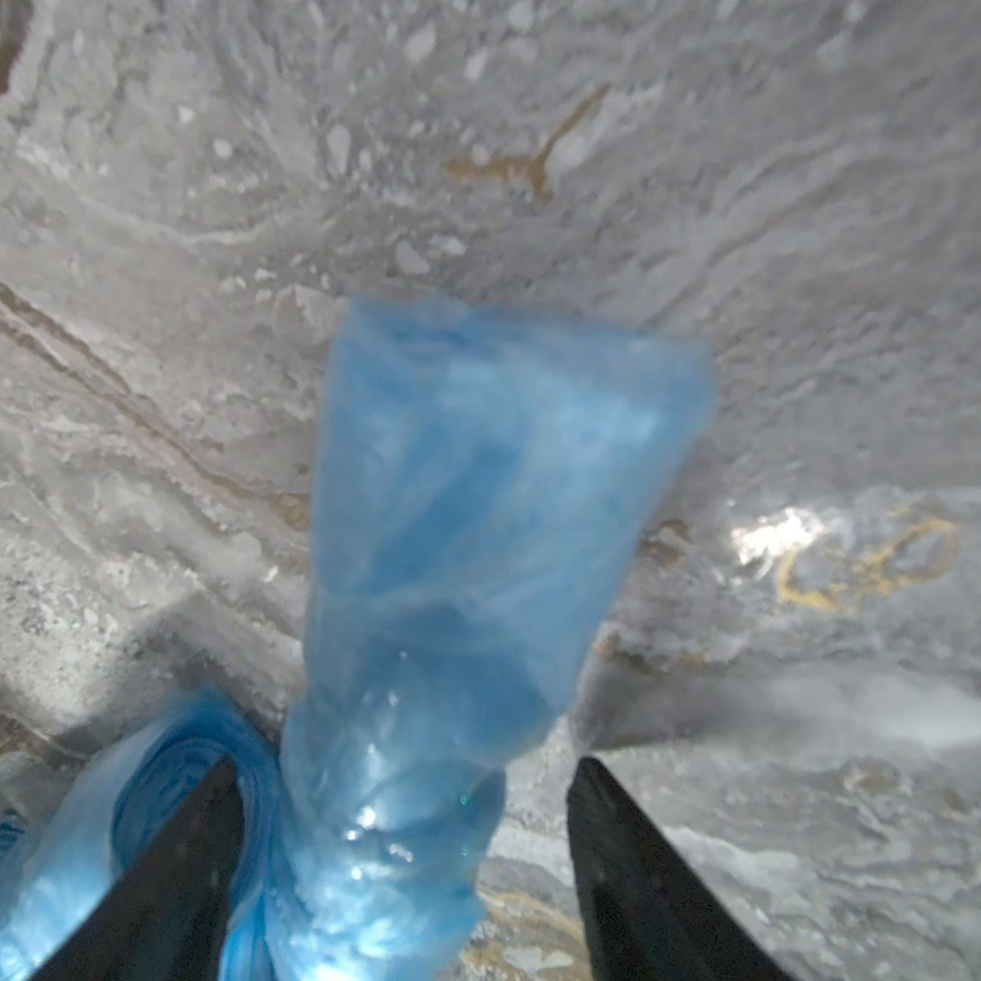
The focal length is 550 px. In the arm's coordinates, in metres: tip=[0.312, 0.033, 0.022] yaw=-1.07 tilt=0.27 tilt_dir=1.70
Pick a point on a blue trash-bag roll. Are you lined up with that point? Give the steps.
Blue trash-bag roll: at (11, 938)
Where the gripper would land: (414, 794)
Offset right in the image ≈ -0.079 m
Offset up in the image ≈ -0.041 m
Image right, in the arm's axes = (cos(yaw), sin(yaw)) = (cos(-1.07), sin(-1.07)) = (0.480, -0.877)
Image up, in the arm's axes = (-sin(yaw), cos(yaw)) = (0.877, 0.480)
Move = offset right * image right + offset up * image up = -0.079 * (0.480, -0.877) + (-0.041) * (0.877, 0.480) = (-0.074, 0.050) m
Target = tip + move = (0.312, 0.033) + (-0.074, 0.050) = (0.238, 0.083) m
Length of the move = sqrt((-0.074)^2 + 0.050^2) = 0.089 m
Lined up (within 0.02 m)? 0.089 >= 0.02, so no
